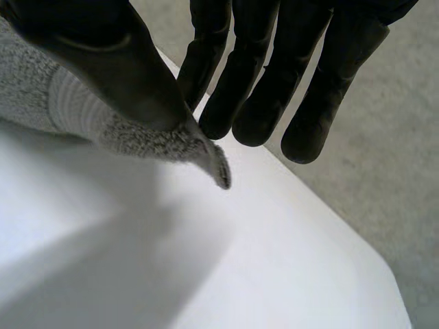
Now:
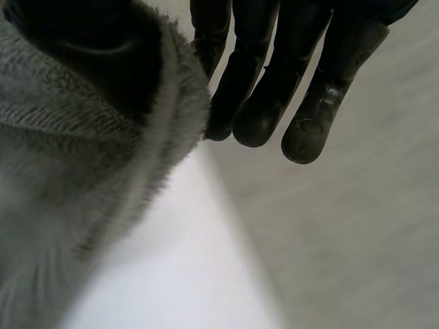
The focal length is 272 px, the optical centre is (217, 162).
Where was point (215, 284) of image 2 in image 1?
[273, 191]
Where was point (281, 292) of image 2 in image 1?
[326, 195]
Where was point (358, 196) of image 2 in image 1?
[360, 84]
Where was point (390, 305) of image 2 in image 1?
[420, 161]
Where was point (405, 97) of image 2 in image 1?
out of view
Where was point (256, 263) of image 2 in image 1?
[296, 179]
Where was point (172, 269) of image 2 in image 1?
[237, 181]
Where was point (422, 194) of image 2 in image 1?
[412, 57]
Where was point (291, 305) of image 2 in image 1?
[339, 201]
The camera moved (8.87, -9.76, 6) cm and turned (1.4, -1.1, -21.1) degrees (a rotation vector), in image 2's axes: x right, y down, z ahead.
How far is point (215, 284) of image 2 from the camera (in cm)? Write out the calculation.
In image 1: (273, 191)
Lens distortion: small
With the camera's turn undone = (273, 191) rotated by (-1.4, 1.1, 21.1) degrees = (263, 217)
Shift in y = 217 - 284 = -67 px
Pixels from centre = 217 - 162 = 55 px
Depth = (focal length * move down - pixels from centre * move ahead) / shift = (272 * (-9.76) - 55 * 6) / (-67) = (-2654.72 - 330) / (-67) = -2984.72 / (-67) = 44.5 cm
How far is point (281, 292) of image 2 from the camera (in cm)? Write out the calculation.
In image 1: (326, 195)
Lens distortion: small
With the camera's turn undone = (326, 195) rotated by (-1.4, 1.1, 21.1) degrees = (312, 240)
Shift in y = 240 - 292 = -52 px
Pixels from centre = 240 - 162 = 78 px
Depth = (focal length * move down - pixels from centre * move ahead) / shift = (272 * (-9.76) - 78 * 6) / (-52) = (-2654.72 - 468) / (-52) = -3122.72 / (-52) = 60.1 cm
